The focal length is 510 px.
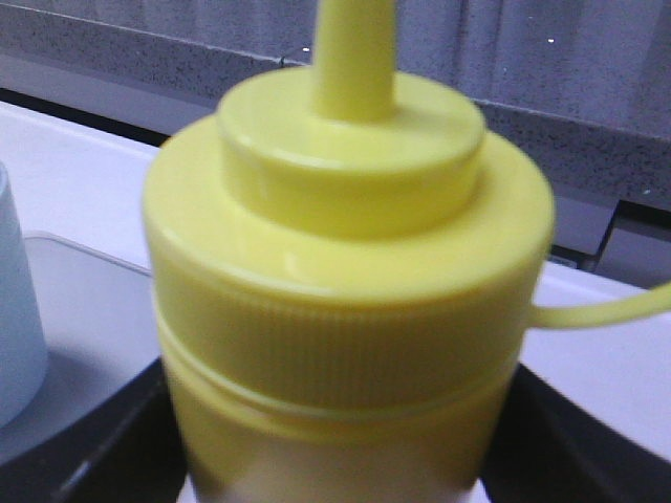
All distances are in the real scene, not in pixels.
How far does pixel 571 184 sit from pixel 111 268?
0.253 meters

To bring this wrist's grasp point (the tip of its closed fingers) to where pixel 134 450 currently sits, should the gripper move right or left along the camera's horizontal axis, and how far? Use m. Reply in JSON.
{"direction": "left", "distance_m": 0.032}

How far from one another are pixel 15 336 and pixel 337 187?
0.153m

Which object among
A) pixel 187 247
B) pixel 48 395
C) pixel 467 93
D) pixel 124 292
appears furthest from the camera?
pixel 467 93

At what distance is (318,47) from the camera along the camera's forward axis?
6.9 centimetres

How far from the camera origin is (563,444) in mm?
73

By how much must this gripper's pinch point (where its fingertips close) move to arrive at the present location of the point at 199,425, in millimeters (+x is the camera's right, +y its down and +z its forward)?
(-23, -4, -39)

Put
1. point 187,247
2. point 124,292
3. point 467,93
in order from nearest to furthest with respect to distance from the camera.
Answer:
point 187,247, point 124,292, point 467,93

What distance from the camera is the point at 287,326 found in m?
0.059

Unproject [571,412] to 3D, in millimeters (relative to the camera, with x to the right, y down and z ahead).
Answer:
(37, 26, 80)

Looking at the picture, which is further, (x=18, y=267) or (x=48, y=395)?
(x=48, y=395)

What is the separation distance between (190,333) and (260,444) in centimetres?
1.8

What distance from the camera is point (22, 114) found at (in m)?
0.482

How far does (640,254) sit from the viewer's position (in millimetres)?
317

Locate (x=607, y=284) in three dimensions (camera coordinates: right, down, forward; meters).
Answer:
(0.168, 0.027, 0.318)

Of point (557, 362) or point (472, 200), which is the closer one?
point (472, 200)

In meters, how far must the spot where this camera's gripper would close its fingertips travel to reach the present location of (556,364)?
0.188

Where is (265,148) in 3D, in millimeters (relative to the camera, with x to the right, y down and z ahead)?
(-8, -11, 64)

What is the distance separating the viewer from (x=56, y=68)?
45.0 centimetres

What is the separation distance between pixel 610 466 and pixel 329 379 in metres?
0.038

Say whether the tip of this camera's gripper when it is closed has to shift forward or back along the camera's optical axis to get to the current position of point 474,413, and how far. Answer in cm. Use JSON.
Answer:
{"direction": "back", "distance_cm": 4.1}

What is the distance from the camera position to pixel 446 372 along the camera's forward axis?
0.066 meters

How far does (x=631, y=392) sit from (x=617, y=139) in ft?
0.422

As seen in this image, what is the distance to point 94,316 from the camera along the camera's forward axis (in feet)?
0.745

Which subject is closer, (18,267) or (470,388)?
(470,388)

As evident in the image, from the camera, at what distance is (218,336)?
64 mm

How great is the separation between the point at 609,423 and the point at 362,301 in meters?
0.231
